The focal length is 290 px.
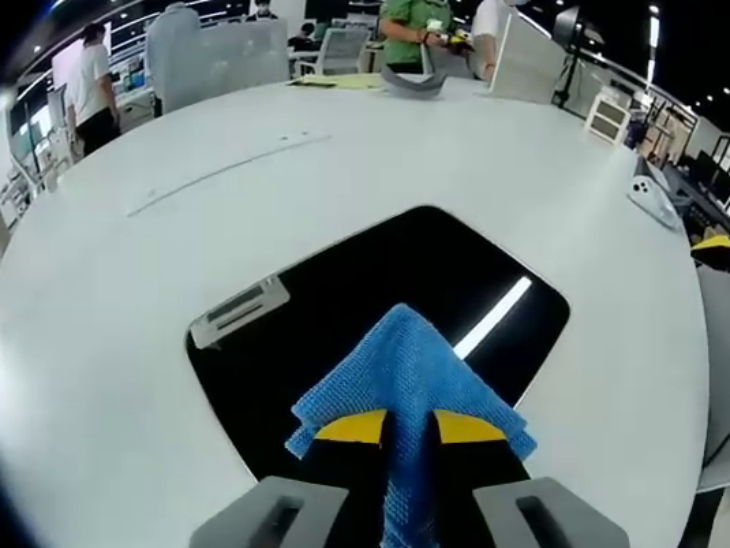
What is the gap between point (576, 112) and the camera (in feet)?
4.412

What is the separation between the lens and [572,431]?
11.7 centimetres

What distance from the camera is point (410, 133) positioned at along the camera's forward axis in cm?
40.7

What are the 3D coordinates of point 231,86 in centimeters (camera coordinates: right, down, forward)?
(-46.5, -61.6, 73.8)

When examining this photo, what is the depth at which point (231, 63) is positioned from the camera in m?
0.690

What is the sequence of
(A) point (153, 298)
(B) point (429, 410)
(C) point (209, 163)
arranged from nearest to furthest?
(B) point (429, 410), (A) point (153, 298), (C) point (209, 163)

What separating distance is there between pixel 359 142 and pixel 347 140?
20 millimetres

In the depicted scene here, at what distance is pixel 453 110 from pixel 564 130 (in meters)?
0.439

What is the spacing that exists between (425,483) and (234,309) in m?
0.141

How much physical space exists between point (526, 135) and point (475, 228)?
1.462 feet

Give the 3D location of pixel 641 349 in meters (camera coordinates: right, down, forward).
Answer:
(0.229, 0.062, 0.151)

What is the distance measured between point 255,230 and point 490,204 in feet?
0.744

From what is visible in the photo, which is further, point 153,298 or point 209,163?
point 209,163

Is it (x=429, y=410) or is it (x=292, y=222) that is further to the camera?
(x=292, y=222)

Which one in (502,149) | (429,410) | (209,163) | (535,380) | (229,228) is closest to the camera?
(429,410)

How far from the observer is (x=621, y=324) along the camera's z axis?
17.0cm

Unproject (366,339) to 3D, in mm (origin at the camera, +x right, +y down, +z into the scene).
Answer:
(0, 30, 130)

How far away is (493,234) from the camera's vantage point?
0.775ft

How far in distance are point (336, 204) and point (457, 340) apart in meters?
0.161

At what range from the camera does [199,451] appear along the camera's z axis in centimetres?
11.0

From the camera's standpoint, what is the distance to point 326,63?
2000 millimetres

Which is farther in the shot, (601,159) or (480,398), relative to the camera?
(601,159)

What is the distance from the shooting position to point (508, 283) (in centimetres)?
19.0
